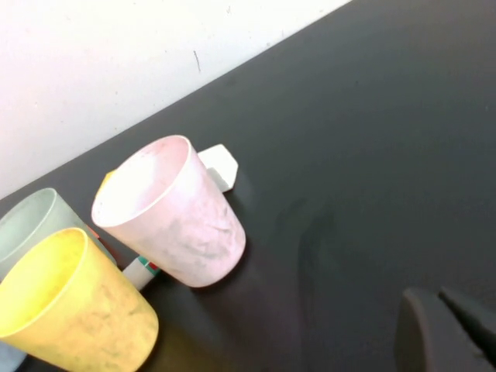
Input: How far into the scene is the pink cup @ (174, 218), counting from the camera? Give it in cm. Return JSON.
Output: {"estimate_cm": 23.5}
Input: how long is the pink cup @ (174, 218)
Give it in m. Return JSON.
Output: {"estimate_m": 0.090}
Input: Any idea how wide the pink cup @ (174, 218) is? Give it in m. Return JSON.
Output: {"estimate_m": 0.058}
